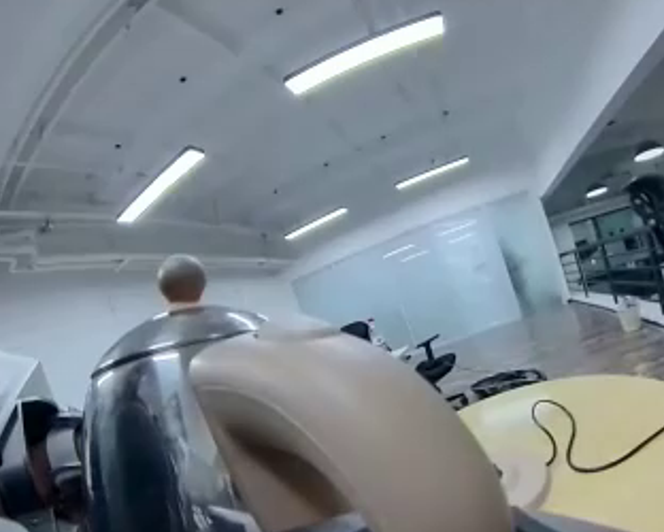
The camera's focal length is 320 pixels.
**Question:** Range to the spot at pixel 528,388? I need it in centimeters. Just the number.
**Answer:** 58.0

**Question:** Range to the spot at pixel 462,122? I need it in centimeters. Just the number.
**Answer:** 499.8

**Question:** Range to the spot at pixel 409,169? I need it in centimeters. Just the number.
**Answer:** 600.5

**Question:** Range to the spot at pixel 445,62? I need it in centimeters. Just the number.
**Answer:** 363.1

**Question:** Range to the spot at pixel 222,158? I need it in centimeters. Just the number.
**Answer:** 459.5

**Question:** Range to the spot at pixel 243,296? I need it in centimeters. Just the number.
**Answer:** 600.5

